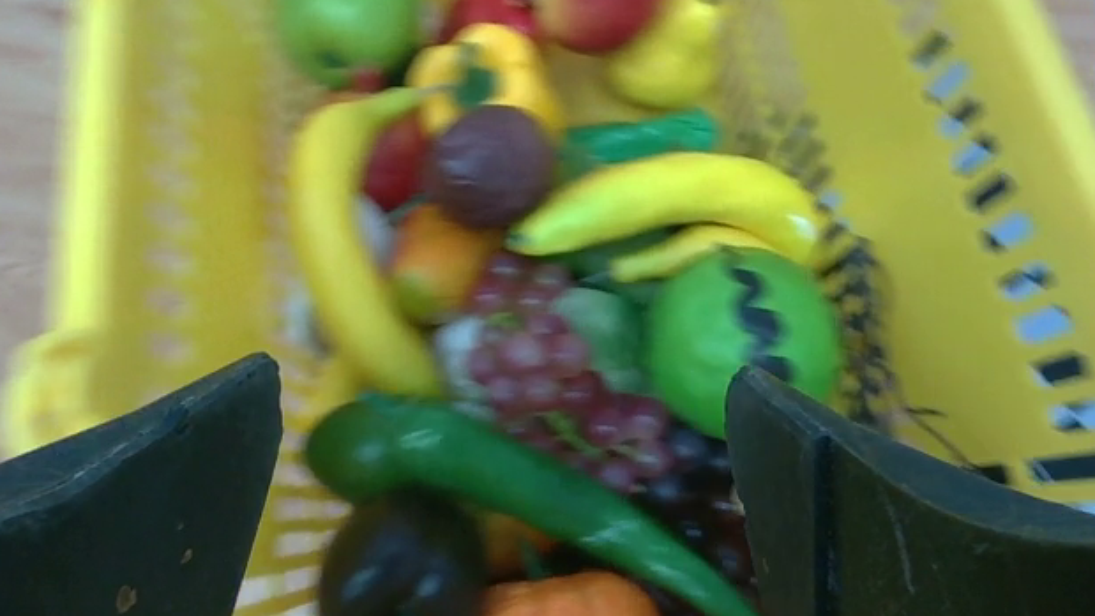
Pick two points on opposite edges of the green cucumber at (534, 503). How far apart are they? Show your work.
Physical span ≈ 16.9 cm
Edges: (320, 422), (721, 574)
Span in pixels = √((721 − 320)² + (574 − 422)²) = 429 px
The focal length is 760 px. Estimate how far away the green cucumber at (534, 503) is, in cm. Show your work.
Distance from the camera = focal length × physical span / span in pixels = 760 × 16.9 / 429 = 29.9 cm
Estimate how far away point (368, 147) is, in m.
0.356
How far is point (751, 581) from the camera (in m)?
0.312
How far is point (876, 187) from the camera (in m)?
0.332
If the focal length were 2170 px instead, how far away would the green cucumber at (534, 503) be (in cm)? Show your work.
Distance from the camera = focal length × physical span / span in pixels = 2170 × 16.9 / 429 = 85.5 cm
